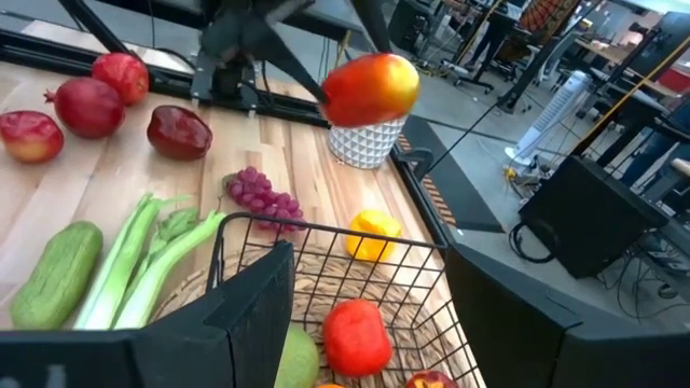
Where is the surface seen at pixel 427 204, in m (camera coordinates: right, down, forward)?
(0.164, 0.015, 0.670)

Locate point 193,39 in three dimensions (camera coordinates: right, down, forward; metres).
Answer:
(-0.378, -0.400, 0.882)

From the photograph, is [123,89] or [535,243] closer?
[123,89]

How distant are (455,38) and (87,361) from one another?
5451 millimetres

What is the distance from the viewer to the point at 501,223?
7.890 feet

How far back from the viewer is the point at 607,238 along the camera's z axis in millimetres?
2056

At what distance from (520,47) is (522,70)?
0.352 m

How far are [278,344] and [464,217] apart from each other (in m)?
2.350

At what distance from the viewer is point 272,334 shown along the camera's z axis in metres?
0.082

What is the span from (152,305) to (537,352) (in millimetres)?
368

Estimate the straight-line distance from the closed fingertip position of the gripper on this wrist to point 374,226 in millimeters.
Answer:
379

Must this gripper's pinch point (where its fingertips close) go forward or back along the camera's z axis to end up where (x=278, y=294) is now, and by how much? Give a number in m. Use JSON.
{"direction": "back", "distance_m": 0.024}

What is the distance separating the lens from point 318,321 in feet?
1.342

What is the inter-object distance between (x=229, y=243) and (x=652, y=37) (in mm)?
3079

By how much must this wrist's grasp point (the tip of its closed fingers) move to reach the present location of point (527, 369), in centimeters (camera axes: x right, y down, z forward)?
(2.6, 1.5, -4.2)

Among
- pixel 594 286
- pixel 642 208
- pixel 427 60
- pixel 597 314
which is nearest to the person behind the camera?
pixel 597 314

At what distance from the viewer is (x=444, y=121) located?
11.389ft

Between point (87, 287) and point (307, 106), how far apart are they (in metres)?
0.561

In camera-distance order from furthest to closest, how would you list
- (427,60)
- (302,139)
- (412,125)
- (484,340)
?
1. (427,60)
2. (412,125)
3. (302,139)
4. (484,340)

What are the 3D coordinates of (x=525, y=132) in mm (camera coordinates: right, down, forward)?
(2258, -790, 4267)

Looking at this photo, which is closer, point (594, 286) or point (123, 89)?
point (123, 89)

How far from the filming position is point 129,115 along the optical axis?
0.569 metres

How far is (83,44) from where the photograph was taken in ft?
2.148

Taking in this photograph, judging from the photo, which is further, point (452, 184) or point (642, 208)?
point (452, 184)

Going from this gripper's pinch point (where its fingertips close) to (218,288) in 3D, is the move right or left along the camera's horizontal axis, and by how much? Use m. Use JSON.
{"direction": "left", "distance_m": 0.037}

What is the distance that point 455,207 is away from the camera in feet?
7.646

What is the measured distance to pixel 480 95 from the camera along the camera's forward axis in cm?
472.4
